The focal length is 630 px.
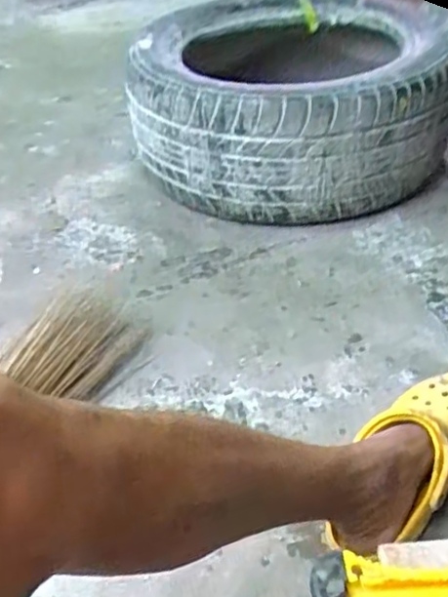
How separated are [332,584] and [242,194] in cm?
85.0

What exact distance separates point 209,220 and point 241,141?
0.177 m

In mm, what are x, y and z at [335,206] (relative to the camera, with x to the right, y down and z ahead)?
(193, -160, 1111)

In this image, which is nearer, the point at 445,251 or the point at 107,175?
the point at 445,251

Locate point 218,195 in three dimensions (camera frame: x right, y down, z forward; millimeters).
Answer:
(-11, -184, 1142)

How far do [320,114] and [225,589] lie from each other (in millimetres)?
729

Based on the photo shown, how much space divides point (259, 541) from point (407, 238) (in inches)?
25.09

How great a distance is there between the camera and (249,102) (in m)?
1.024

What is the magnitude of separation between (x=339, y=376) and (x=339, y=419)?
0.246 ft

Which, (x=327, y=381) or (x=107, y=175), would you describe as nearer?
(x=327, y=381)

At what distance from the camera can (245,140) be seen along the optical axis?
1.051 meters

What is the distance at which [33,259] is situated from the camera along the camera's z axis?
110.2 cm

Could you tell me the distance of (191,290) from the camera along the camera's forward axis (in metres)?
1.028

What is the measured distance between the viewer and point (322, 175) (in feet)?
3.479

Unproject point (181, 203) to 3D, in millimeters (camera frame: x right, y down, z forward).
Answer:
(-84, -185, 1238)

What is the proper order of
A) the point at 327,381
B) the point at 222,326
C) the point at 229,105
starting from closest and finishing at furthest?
the point at 327,381 < the point at 222,326 < the point at 229,105

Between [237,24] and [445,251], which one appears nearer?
[445,251]

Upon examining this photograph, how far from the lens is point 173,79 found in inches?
44.51

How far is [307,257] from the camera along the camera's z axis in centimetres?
107.4

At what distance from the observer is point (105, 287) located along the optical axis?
1.053m

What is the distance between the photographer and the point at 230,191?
1.113 m

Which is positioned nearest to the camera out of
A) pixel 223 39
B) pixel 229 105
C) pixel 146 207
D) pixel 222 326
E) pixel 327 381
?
pixel 327 381

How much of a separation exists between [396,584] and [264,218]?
87.3cm
